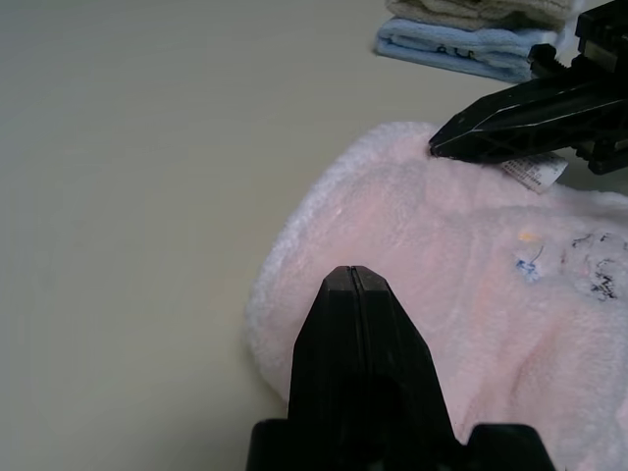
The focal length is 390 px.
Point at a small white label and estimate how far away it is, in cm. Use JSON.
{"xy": [537, 171], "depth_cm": 18.3}
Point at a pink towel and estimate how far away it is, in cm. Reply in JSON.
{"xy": [506, 275], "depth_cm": 16.7}
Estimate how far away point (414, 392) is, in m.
0.092
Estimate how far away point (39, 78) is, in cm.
40.3
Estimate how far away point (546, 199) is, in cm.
18.9
